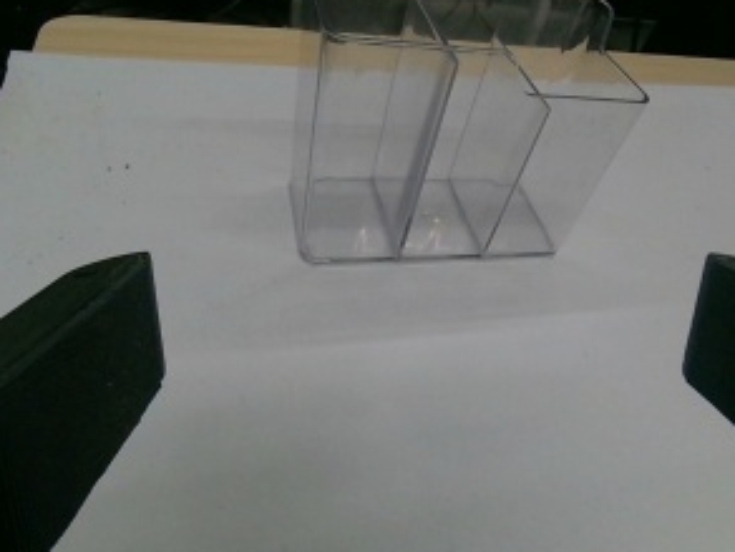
The point at (172, 6) has a depth from the camera of 1624 millimeters.
Straight-line distance, the point at (570, 64) to the point at (378, 155): 109 millimeters.
The distance from the camera to the point at (114, 21) comes out to 392 millimeters.
The z-distance from the camera to the point at (416, 321) is 227 millimeters.
Seen from the camera, the point at (69, 210) lies at a depth of 236 millimeters.
The point at (378, 155) is at a depth of 198 millimeters.
The distance between the lens and the point at (426, 283) is 242 millimeters.
Measured in 3D, the distance from the point at (69, 210) to the point at (114, 21) is 225 millimeters.
